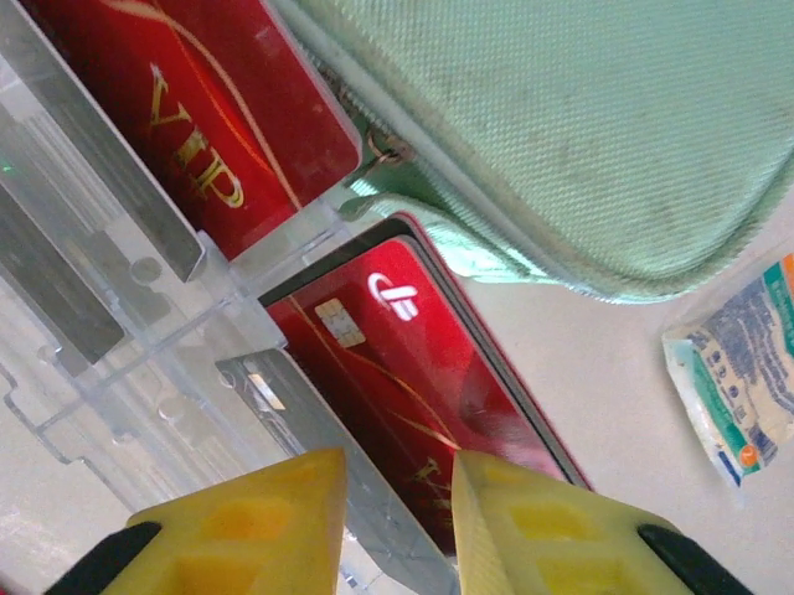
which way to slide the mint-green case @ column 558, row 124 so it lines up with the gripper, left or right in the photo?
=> left
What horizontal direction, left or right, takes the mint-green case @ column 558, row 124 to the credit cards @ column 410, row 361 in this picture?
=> left
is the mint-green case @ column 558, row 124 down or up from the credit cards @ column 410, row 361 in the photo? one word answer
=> up
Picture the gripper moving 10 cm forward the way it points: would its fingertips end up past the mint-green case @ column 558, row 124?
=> yes
